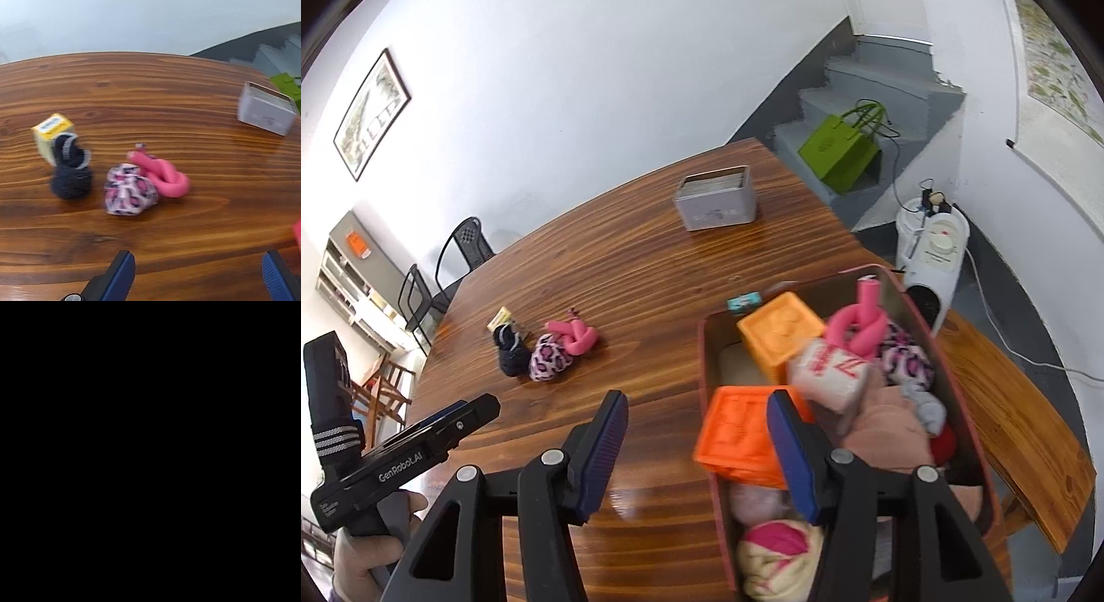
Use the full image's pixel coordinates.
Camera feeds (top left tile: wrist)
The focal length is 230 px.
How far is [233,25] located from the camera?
1.564 meters

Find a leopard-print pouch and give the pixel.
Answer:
(129, 192)

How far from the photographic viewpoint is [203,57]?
1.790 m

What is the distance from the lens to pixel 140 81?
506 millimetres

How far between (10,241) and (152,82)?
41.6 cm

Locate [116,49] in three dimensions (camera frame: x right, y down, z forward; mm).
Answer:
(-306, -825, 1765)

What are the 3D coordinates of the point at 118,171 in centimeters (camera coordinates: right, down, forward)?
(-3.8, 2.4, 27.5)

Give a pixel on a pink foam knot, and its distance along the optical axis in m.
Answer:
(163, 175), 0.293 m

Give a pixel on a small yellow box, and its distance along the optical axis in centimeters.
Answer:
[52,134], 28.8 centimeters

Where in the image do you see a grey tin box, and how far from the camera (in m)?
[266,113], 0.402 m

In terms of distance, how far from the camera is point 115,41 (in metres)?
1.712

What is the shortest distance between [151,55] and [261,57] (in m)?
1.399

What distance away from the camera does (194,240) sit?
0.248 m

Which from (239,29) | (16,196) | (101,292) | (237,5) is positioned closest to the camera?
(101,292)

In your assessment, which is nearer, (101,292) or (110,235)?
(101,292)

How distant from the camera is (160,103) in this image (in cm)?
44.5

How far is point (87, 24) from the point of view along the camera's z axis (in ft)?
5.239

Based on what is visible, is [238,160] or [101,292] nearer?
[101,292]

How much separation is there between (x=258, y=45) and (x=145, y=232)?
6.324 feet

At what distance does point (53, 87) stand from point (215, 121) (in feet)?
1.163

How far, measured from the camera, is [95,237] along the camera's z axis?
244 mm
